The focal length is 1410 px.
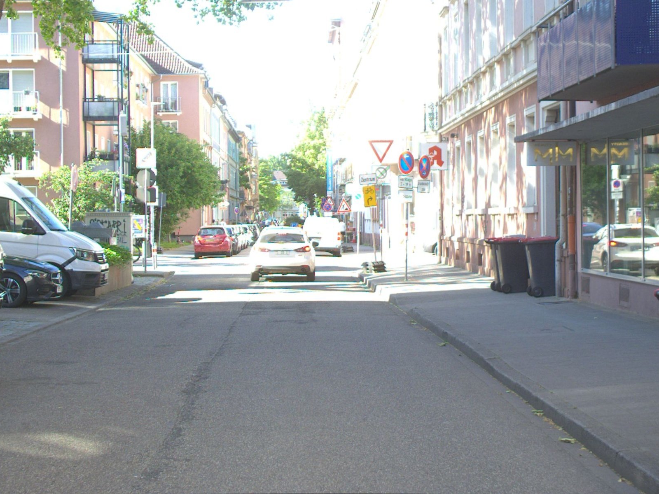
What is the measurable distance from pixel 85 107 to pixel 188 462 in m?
60.0

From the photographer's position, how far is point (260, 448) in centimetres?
987

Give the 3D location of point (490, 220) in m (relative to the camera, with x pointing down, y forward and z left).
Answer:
(-0.67, 36.46, -4.17)

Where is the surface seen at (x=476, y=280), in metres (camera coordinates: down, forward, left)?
(0.80, 33.85, -3.51)

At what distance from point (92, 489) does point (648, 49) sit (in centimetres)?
1056

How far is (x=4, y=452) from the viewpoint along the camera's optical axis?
9.81 metres

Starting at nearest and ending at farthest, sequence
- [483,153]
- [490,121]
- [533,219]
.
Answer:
1. [533,219]
2. [490,121]
3. [483,153]

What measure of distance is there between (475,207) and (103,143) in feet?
115

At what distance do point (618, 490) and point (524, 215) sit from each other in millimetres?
22194

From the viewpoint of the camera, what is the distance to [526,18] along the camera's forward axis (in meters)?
30.4

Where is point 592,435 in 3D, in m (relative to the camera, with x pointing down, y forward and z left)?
(1.30, 9.80, -1.82)

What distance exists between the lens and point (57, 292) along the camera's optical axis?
86.0 feet

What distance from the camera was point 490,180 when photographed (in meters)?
36.4

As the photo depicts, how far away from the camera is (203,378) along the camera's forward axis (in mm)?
14277

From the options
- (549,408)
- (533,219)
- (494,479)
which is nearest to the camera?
(494,479)

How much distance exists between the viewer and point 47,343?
62.5 ft

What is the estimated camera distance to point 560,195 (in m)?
26.9

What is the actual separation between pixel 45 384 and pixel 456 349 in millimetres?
5609

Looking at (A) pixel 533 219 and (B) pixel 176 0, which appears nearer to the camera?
(A) pixel 533 219

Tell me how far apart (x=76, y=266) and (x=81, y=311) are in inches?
90.0

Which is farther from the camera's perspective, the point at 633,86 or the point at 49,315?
the point at 49,315

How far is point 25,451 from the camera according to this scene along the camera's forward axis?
9.69 m

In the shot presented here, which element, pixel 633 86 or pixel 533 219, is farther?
pixel 533 219
